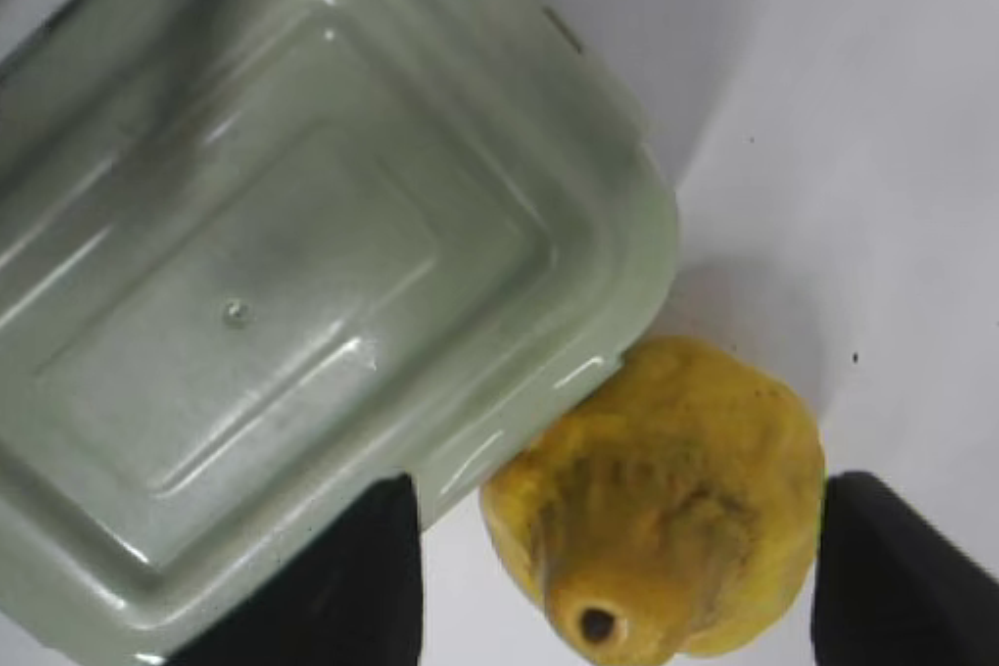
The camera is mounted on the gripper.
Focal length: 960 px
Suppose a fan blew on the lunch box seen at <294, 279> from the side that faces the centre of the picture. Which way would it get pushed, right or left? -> left
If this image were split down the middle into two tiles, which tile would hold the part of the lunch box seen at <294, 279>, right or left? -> left
